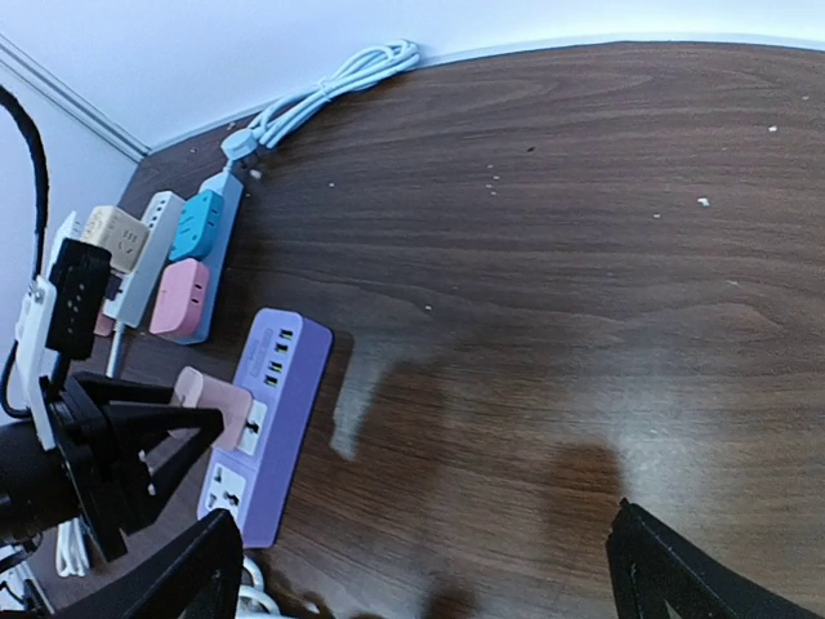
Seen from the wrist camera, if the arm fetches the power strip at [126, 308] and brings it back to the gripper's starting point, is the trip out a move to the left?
Yes.
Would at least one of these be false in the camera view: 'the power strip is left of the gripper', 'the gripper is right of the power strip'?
No.
